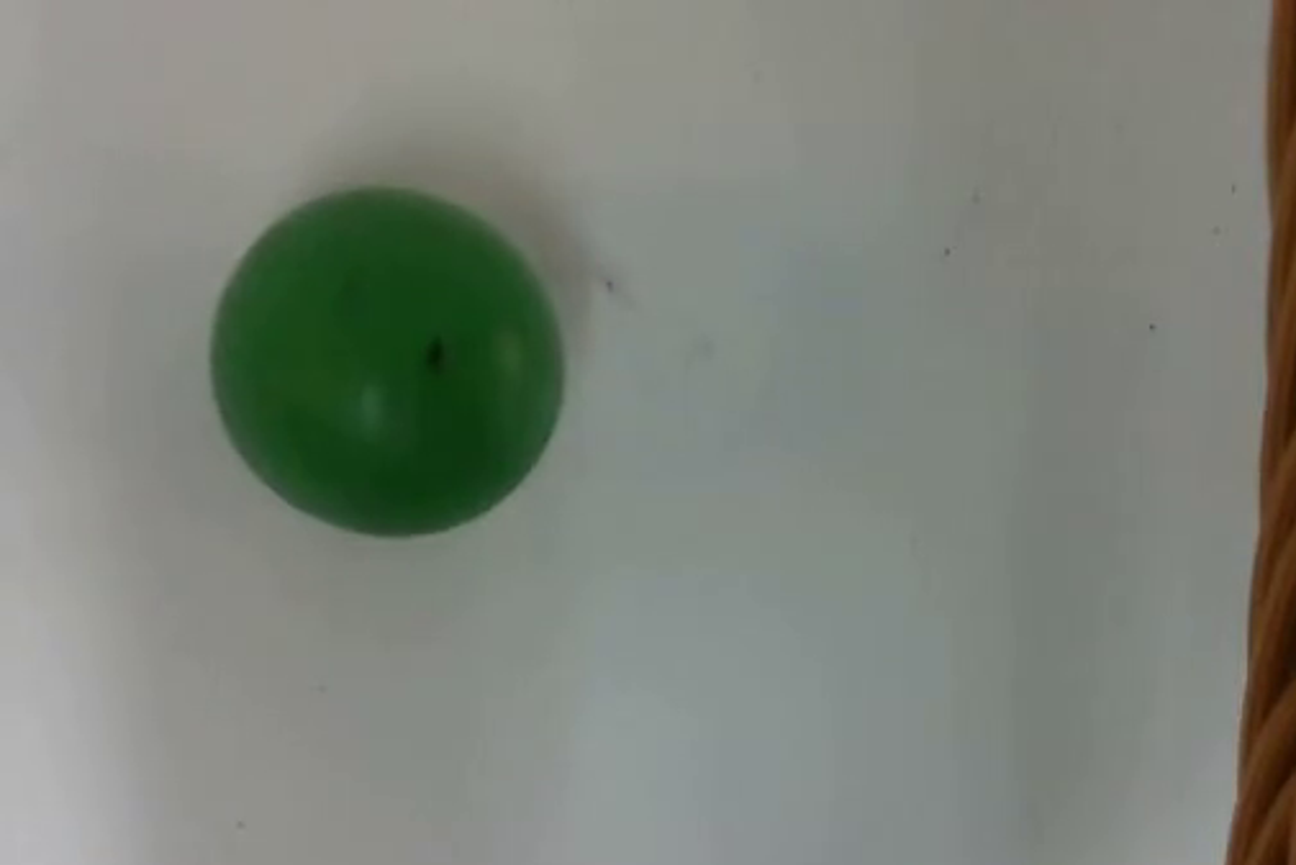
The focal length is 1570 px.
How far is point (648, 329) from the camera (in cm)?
24.5
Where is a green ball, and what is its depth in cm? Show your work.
Pixel: (386, 340)
Endpoints: (267, 483), (507, 243)
Apparent size = √((507 - 267)² + (483 - 243)²) = 339 px
Actual size ≈ 4.3 cm
Distance from the camera = focal length · actual size / apparent size = 1570 · 4.3 / 339 = 19.9 cm
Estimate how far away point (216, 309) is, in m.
0.197
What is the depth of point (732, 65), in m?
0.246
